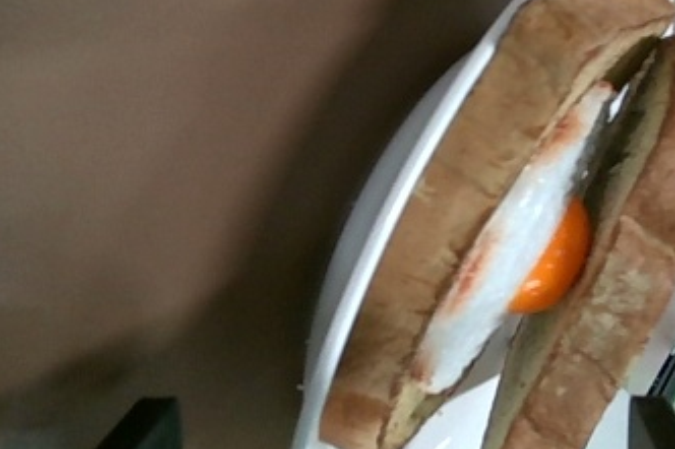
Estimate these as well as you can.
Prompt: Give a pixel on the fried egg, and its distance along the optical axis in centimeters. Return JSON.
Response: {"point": [549, 259], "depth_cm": 18}

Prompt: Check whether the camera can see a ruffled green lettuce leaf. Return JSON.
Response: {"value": false}

